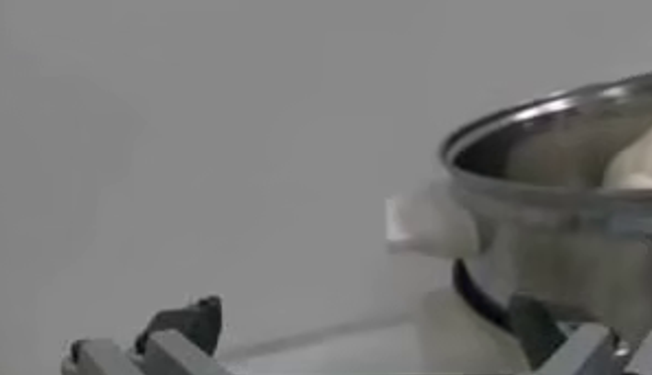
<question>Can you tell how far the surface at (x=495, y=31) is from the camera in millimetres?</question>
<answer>663</answer>
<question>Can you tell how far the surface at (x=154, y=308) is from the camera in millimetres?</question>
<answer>701</answer>
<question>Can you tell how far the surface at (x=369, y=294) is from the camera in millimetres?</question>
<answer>717</answer>
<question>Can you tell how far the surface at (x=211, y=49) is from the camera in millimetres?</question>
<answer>645</answer>
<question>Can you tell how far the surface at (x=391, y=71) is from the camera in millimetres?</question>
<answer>664</answer>
